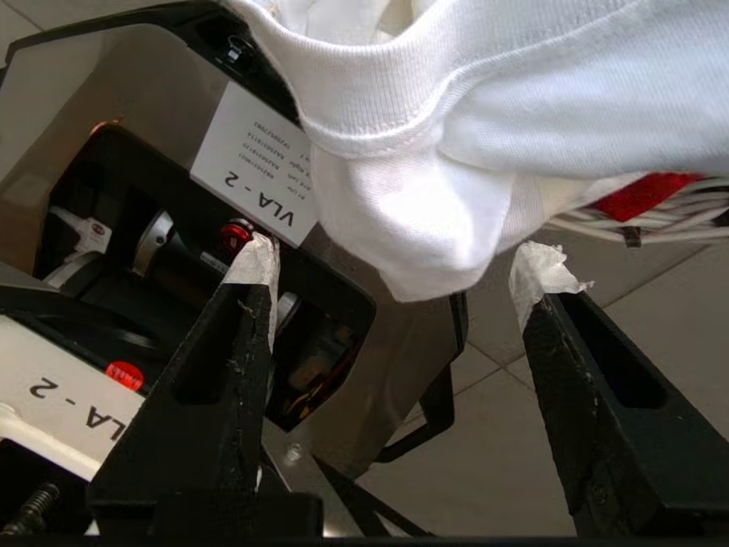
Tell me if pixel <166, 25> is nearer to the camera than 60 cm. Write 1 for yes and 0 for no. 1
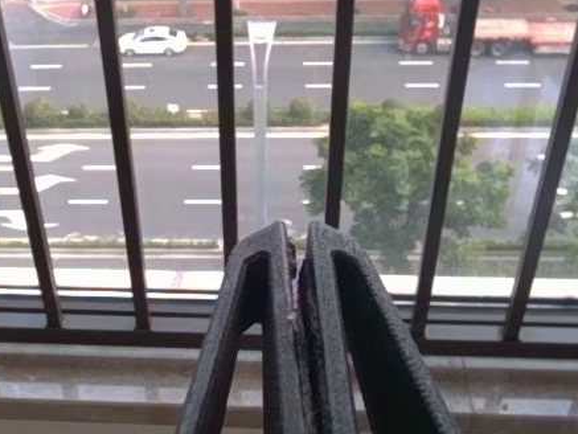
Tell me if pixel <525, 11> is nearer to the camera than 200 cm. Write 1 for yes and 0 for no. 1
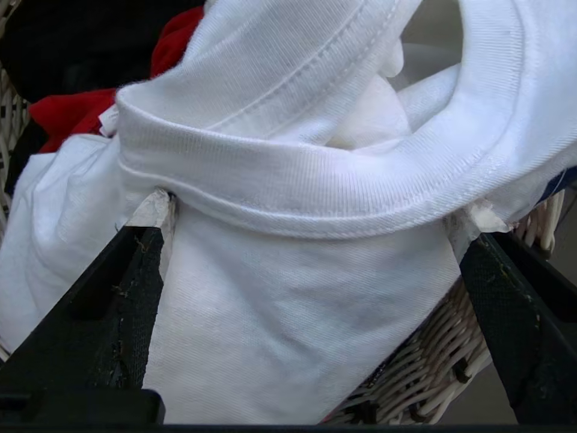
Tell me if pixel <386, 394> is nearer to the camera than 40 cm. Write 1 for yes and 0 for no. 1
